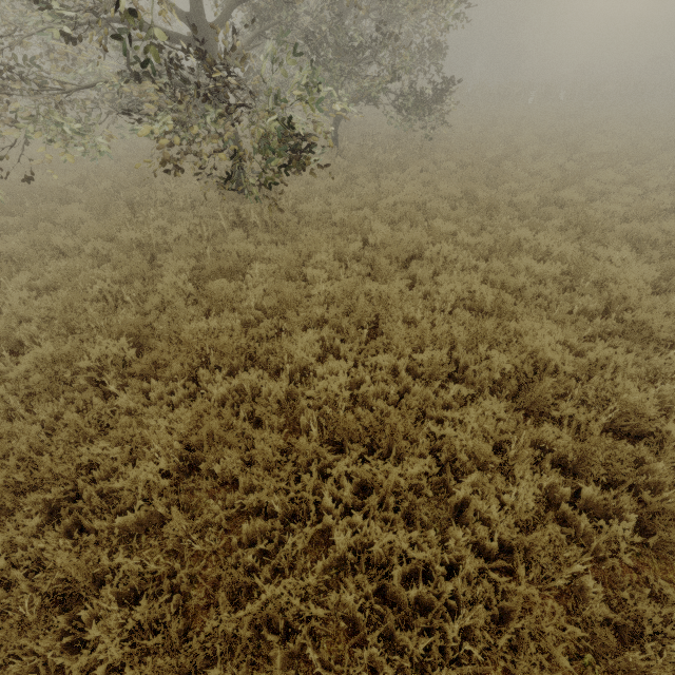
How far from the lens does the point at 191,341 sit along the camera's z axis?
4844 millimetres

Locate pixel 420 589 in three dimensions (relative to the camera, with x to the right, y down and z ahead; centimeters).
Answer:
(72, 218, 293)

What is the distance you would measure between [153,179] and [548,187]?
1276cm

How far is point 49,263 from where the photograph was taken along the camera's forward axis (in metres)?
7.14

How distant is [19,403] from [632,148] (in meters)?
21.5

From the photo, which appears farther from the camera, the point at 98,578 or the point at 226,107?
the point at 226,107

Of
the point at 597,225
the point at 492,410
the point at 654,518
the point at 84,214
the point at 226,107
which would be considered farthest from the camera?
the point at 84,214

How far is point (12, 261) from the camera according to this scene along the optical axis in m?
7.45

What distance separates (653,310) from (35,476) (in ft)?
29.2

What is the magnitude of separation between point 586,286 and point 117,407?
8.17 m

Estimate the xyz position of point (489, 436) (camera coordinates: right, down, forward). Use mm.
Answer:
(1782, 1153, 3947)

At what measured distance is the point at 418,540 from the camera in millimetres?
3166

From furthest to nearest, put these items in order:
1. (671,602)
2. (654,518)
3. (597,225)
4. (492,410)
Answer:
(597,225) > (492,410) > (654,518) > (671,602)

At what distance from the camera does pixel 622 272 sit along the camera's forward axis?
627 centimetres

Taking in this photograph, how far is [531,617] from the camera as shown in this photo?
2447 mm

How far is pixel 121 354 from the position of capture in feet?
15.8

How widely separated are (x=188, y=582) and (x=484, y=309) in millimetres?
5596

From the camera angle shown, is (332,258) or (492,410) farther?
(332,258)

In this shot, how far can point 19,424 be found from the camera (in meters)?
3.93

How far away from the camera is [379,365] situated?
198 inches

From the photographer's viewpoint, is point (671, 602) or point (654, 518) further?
point (654, 518)
